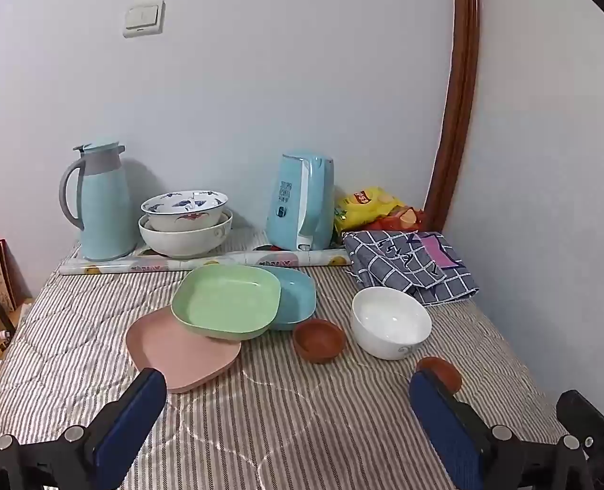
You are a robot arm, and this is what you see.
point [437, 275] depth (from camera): 55.7 cm
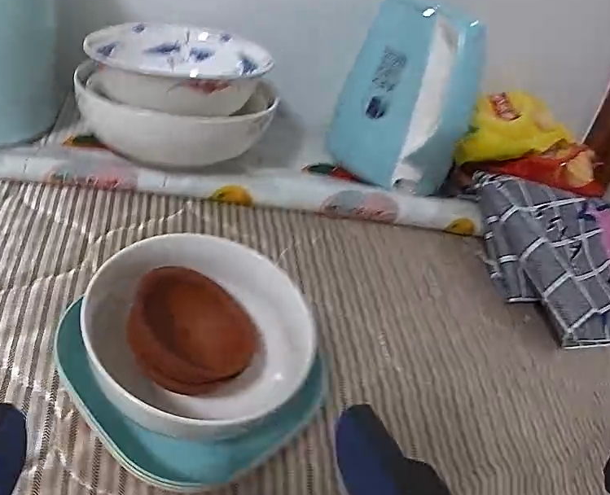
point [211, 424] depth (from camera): 21.3 cm
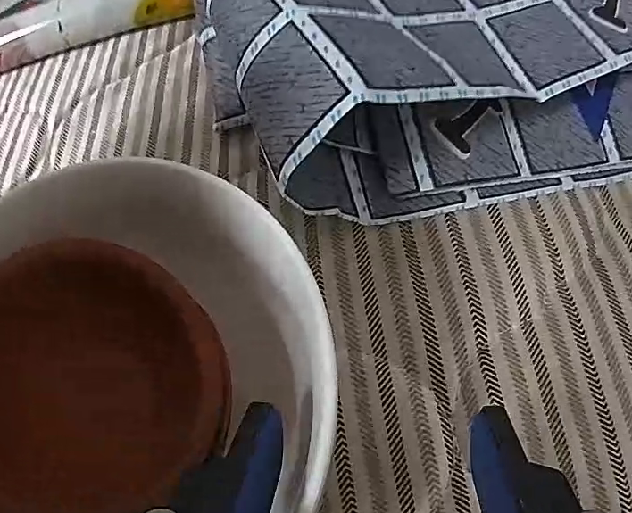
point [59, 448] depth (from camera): 11.4 cm
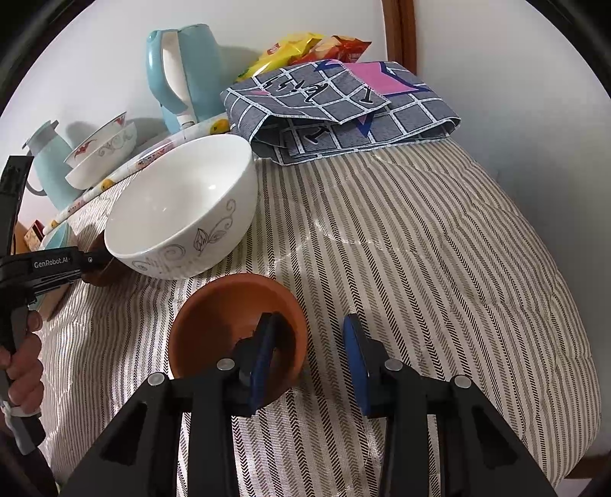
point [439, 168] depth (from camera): 19.7 cm
